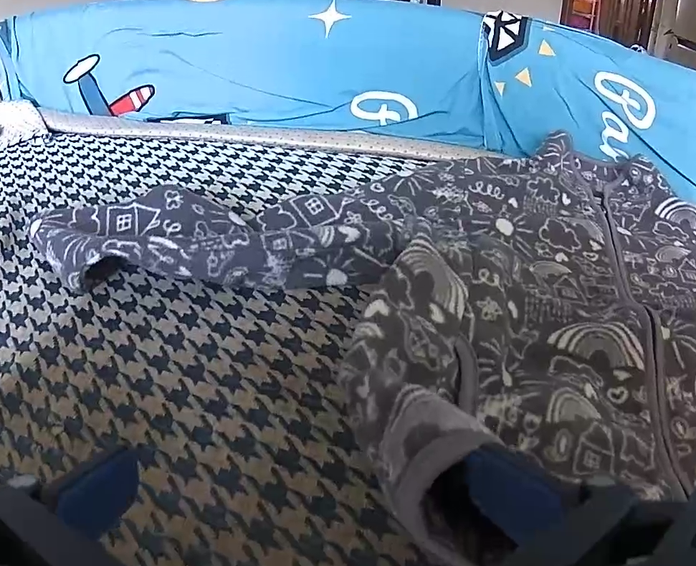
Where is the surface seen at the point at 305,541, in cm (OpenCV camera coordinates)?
(-1.8, 12.0, 22.8)

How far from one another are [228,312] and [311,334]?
63 millimetres

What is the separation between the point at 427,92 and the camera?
1.966 feet

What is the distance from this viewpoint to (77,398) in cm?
28.1

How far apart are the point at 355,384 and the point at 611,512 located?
0.189 meters

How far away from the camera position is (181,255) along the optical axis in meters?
0.335

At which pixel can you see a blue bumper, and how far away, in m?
(269, 59), 0.618 m

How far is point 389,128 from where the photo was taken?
2.033ft

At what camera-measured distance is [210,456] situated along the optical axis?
0.862 ft

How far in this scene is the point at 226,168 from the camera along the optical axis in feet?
1.817

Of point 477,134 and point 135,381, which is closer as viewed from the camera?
point 135,381

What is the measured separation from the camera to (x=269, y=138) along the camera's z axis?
618 millimetres

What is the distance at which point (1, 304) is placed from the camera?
0.344m

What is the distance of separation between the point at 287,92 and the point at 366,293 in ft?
1.135

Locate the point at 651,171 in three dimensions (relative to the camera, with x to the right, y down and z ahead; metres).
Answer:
(0.339, -0.129, 0.519)

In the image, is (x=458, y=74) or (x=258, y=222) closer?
(x=258, y=222)

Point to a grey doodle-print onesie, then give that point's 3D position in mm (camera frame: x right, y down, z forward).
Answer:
[621,332], at (187, 30, 329)

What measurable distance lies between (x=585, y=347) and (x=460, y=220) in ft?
0.531

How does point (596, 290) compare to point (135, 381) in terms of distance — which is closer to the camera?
point (135, 381)
